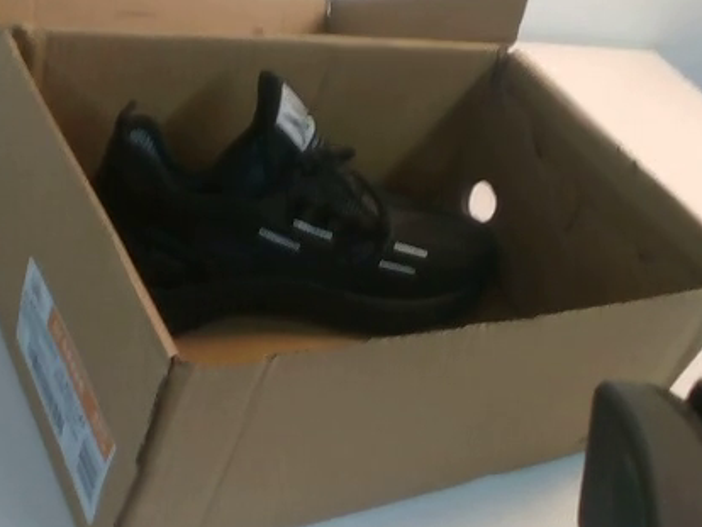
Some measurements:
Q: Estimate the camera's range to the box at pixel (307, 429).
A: 401 mm.
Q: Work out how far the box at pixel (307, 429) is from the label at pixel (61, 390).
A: 107 mm.
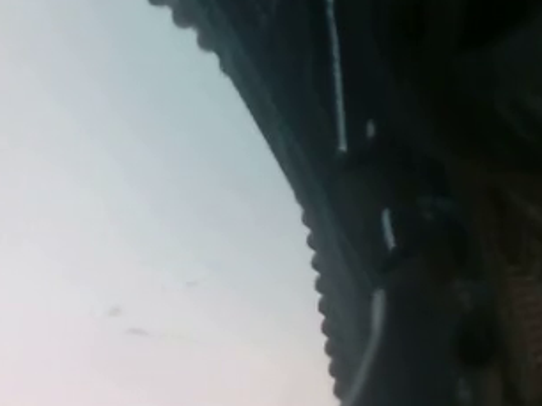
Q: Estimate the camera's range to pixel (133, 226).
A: 418 mm.
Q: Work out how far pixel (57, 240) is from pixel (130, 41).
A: 87 mm.
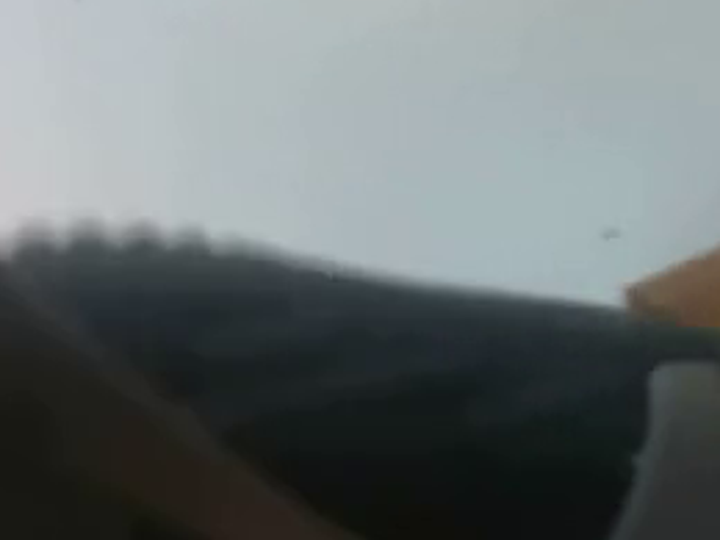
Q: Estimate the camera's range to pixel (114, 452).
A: 144 mm.
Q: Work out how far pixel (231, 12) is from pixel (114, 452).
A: 343 mm.
